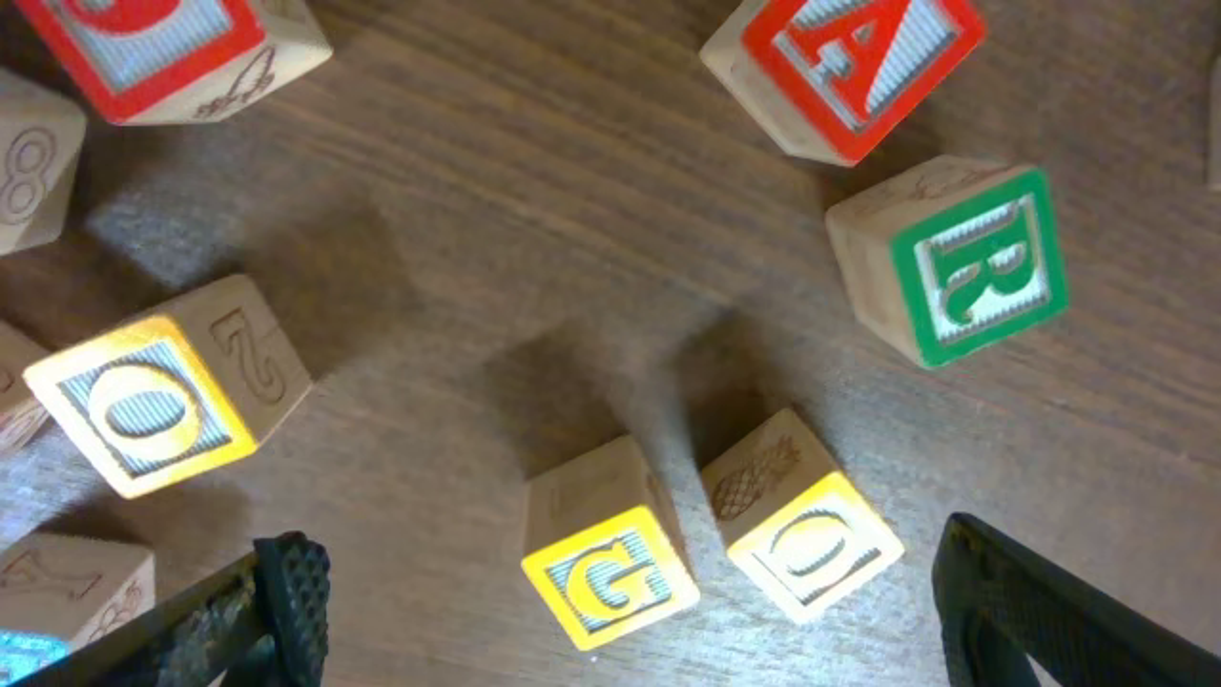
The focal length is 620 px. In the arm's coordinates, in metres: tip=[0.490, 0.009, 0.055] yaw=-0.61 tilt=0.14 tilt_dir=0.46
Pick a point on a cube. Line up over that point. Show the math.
Cube: pixel (811, 544)
Where the gripper would land: (591, 401)
Error right in the picture ≈ 0.046 m
Error up in the picture ≈ -0.023 m
Picture right, in the arm's axes = (cos(yaw), sin(yaw)) = (cos(-0.61), sin(-0.61)) = (0.820, -0.573)
Picture up, in the arm's axes = (-sin(yaw), cos(yaw)) = (0.573, 0.820)
Move = error right * picture right + error up * picture up = 0.046 * (0.820, -0.573) + (-0.023) * (0.573, 0.820) = (0.025, -0.045) m
New position = tip + move = (0.490, 0.009) + (0.025, -0.045) = (0.515, -0.036) m
Distance to move = sqrt(0.025^2 + (-0.045)^2) = 0.051 m
Lined up before the move (within 0.02 m)? 0.051 >= 0.02, so no
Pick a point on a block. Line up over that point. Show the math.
Block: pixel (603, 563)
Where the gripper would land: (591, 401)
Error right in the picture ≈ 0.001 m
Error up in the picture ≈ -0.025 m
Picture right, in the arm's axes = (cos(yaw), sin(yaw)) = (cos(-0.61), sin(-0.61)) = (0.820, -0.573)
Picture up, in the arm's axes = (-sin(yaw), cos(yaw)) = (0.573, 0.820)
Move = error right * picture right + error up * picture up = 0.001 * (0.820, -0.573) + (-0.025) * (0.573, 0.820) = (-0.014, -0.021) m
New position = tip + move = (0.490, 0.009) + (-0.014, -0.021) = (0.476, -0.012) m
Distance to move = sqrt((-0.014)^2 + (-0.021)^2) = 0.025 m
Lined up before the move (within 0.02 m)? 0.025 >= 0.02, so no
